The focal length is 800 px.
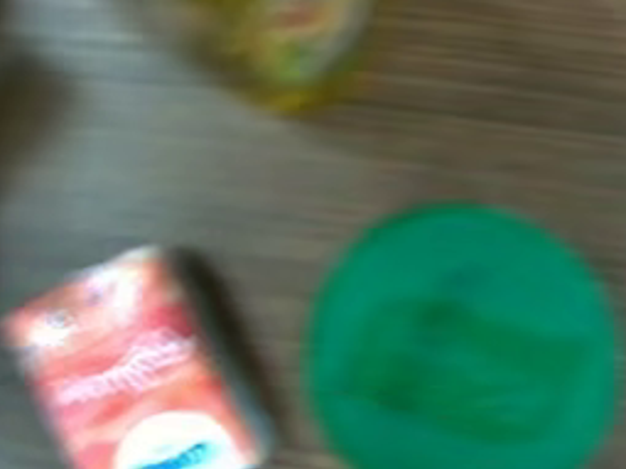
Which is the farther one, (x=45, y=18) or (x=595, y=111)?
(x=45, y=18)

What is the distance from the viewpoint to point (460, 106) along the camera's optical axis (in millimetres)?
248

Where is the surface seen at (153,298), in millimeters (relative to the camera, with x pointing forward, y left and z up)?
(235, 47, -19)

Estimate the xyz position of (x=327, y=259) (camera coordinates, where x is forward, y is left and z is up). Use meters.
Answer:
(0.255, -0.004, -0.008)

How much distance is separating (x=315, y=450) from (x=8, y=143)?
5.71 inches

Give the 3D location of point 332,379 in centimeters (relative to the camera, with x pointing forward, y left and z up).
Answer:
(16.6, -0.4, -3.0)

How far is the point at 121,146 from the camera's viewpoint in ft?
0.86

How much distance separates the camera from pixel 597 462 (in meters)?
0.24

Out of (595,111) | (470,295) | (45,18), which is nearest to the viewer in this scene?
(470,295)

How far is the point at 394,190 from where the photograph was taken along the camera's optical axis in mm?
252

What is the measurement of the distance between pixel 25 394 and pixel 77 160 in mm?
81

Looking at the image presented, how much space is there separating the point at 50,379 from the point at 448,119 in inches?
5.71

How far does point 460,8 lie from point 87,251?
145mm

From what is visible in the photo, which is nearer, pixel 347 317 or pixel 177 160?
pixel 347 317

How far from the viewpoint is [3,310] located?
0.27 metres

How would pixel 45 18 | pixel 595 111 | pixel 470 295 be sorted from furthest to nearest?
pixel 45 18
pixel 595 111
pixel 470 295

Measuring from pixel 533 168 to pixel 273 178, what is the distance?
0.08 meters

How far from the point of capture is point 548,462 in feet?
0.54

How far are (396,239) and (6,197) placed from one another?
16.1 cm

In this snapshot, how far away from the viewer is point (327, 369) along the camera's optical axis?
0.544ft

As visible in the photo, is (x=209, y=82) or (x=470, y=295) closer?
(x=470, y=295)

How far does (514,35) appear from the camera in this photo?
246 mm

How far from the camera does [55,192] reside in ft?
0.87
